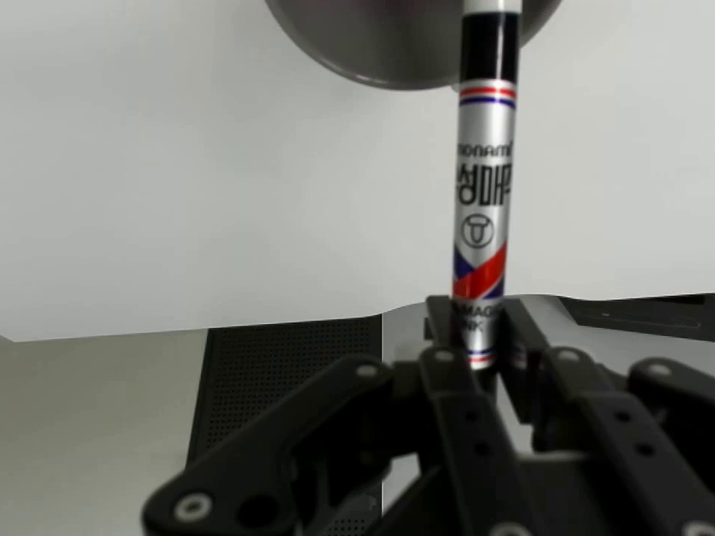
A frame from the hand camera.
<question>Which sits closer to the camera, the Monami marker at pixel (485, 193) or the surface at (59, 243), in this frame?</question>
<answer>The Monami marker at pixel (485, 193).</answer>
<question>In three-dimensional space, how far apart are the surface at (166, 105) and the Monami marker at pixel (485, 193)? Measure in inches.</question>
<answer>11.2 inches.</answer>
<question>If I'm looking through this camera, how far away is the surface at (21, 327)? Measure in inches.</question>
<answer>27.4 inches.</answer>
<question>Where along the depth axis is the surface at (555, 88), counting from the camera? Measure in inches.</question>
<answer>13.3 inches.</answer>
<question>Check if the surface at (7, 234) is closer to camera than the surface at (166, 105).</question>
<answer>No.</answer>
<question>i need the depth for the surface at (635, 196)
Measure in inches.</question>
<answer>17.0 inches.</answer>
